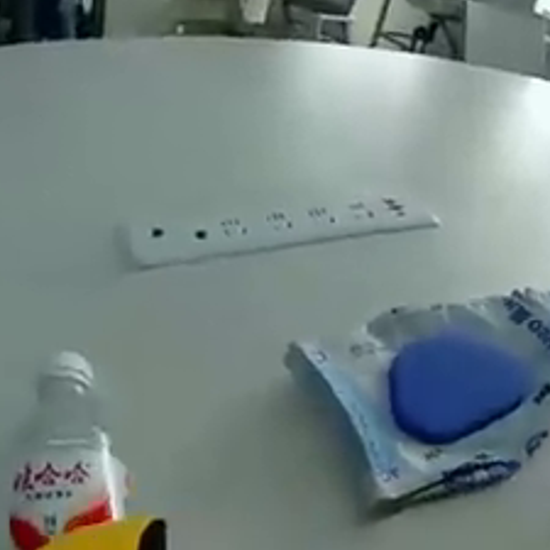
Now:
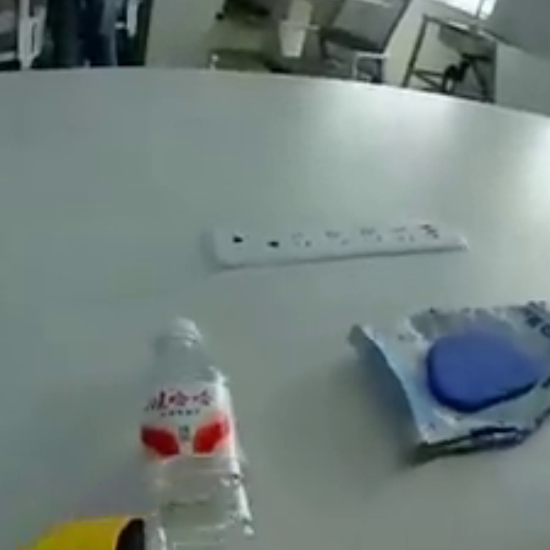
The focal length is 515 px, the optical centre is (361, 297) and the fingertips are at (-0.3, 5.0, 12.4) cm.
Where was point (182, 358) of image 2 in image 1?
[68, 406]
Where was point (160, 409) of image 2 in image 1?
[27, 486]
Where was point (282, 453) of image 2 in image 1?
[214, 504]
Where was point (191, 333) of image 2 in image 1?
[79, 372]
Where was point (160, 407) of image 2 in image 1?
[28, 482]
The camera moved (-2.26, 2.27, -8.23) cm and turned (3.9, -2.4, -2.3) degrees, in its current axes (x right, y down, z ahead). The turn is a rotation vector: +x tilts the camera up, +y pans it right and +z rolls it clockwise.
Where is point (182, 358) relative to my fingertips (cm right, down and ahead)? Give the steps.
In image 1: (68, 406)
Lens distortion: too large to triangulate
Estimated depth ≈ 28.3 cm
Right of the camera ≈ -10.4 cm
Down from the camera ≈ 3.5 cm
Offset = (right, down, depth) - fingertips = (-10.4, 3.5, 28.3) - (-0.3, 5.0, 12.4) = (-10.1, -1.5, 15.9) cm
Between the fingers? no
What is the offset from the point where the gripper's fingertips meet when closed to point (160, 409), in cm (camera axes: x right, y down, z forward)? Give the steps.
In image 1: (27, 486)
Lens distortion: too large to triangulate
Estimated depth ≈ 24.1 cm
Right of the camera ≈ -10.2 cm
Down from the camera ≈ 5.7 cm
Offset = (right, down, depth) - fingertips = (-10.2, 5.7, 24.1) - (-0.3, 5.0, 12.4) = (-9.9, 0.7, 11.7) cm
Between the fingers? no
